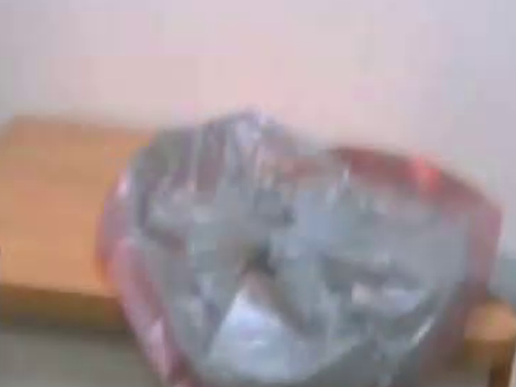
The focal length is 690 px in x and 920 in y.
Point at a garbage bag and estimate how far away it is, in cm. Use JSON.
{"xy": [298, 277], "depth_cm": 33.0}
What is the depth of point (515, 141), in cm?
68.8
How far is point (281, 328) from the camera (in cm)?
31.6
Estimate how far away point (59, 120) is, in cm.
69.9
